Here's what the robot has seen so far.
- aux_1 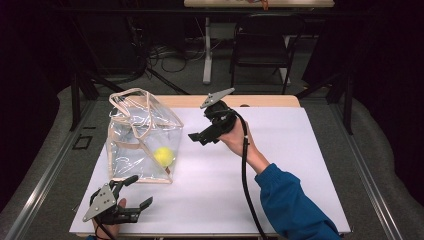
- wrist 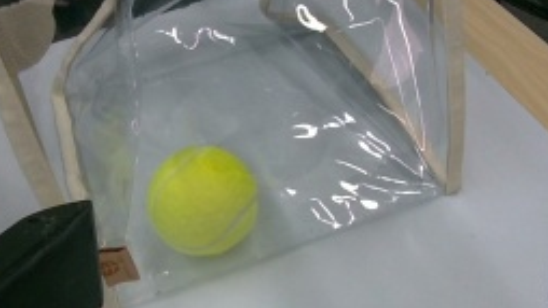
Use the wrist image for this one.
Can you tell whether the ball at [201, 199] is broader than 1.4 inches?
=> Yes
